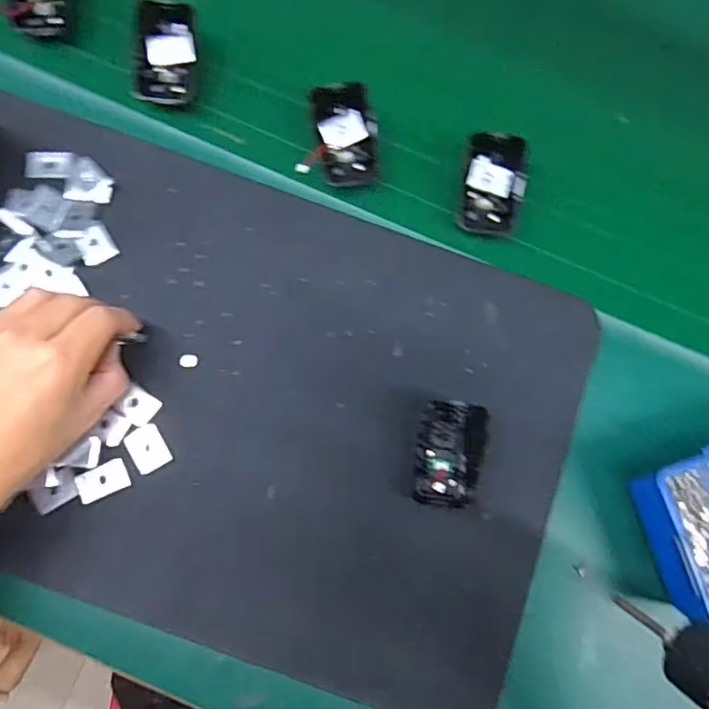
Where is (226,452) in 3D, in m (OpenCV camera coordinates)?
(-0.085, 0.065, 0.364)

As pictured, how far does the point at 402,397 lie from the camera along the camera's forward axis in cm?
37.7

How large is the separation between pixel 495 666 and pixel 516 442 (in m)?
0.143

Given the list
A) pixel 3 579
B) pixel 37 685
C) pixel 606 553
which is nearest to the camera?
pixel 3 579

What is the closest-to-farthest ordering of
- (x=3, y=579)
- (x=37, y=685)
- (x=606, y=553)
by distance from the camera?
(x=3, y=579) → (x=606, y=553) → (x=37, y=685)

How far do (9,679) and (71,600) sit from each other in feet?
2.861

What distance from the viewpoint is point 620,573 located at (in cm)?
37.6

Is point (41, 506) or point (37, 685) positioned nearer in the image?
point (41, 506)

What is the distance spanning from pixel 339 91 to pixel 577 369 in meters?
0.261

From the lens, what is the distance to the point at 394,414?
375 millimetres

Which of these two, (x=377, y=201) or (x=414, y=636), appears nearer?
(x=414, y=636)

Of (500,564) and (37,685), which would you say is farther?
(37,685)

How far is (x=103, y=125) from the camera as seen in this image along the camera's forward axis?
0.399 meters

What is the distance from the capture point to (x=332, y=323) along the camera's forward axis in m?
0.382

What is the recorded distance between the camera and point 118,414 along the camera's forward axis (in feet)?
1.187

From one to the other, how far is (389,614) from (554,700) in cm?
13.1

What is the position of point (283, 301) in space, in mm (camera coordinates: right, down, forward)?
(-50, -37, 387)

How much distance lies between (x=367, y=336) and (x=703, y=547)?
0.267 meters

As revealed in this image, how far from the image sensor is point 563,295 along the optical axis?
15.75 inches

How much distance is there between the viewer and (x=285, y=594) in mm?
354

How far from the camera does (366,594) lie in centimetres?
35.5

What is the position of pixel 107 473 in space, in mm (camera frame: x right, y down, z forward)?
(-160, 77, 354)

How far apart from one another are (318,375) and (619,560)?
0.800 ft
